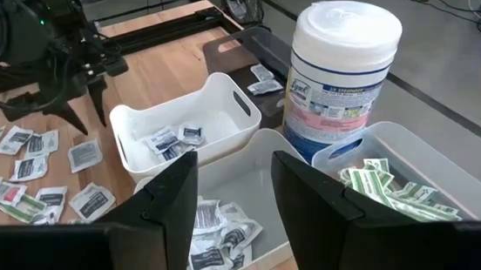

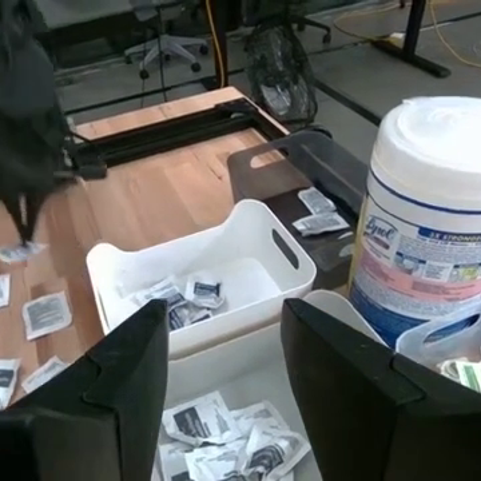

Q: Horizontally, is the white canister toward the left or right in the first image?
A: right
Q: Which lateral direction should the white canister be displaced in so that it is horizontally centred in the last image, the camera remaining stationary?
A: left
